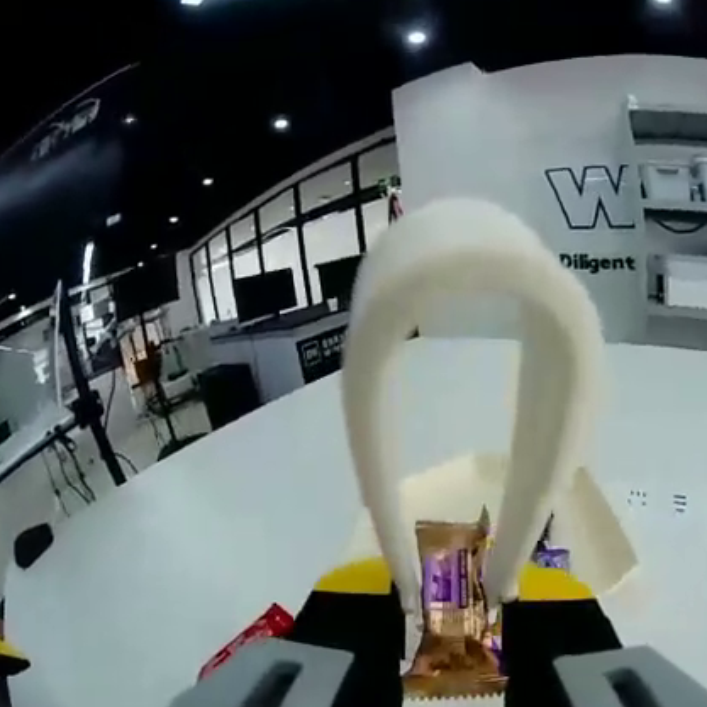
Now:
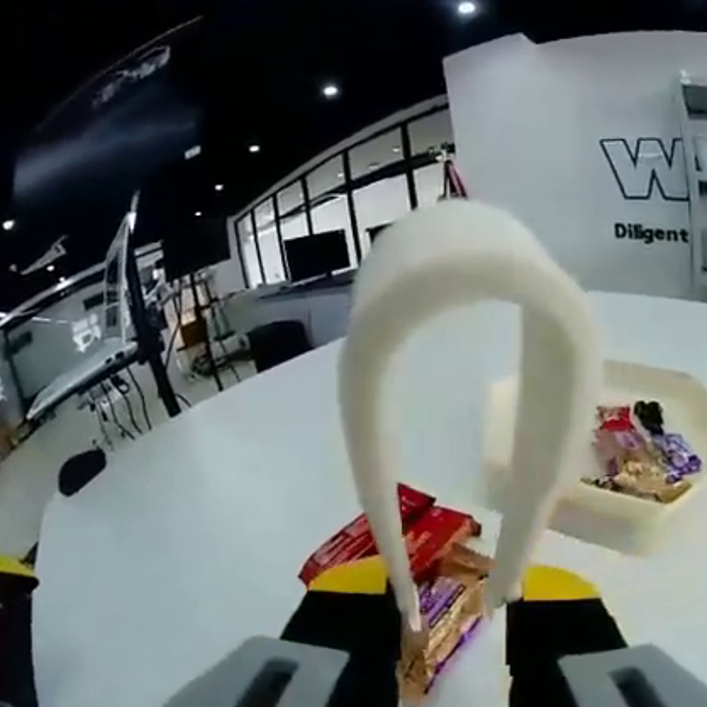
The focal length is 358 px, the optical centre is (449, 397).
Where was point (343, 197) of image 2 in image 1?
[294, 231]
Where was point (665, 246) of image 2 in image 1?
[611, 275]
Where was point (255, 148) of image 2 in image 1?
[208, 181]
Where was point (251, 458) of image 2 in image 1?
[169, 550]
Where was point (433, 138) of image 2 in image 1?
[381, 171]
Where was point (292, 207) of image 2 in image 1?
[244, 241]
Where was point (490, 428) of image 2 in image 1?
[362, 546]
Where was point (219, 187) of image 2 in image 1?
[174, 219]
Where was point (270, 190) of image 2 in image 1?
[224, 223]
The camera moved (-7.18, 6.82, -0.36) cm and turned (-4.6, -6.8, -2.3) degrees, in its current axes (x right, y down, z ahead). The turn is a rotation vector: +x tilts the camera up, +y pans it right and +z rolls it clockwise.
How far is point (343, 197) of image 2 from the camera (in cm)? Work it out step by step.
Match in image 1: (294, 231)
Lens distortion: too large to triangulate
Estimated depth ≈ 378.2 cm
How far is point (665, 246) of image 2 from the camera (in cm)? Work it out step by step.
Match in image 1: (611, 275)
Lens distortion: too large to triangulate
Estimated depth ≈ 180.4 cm
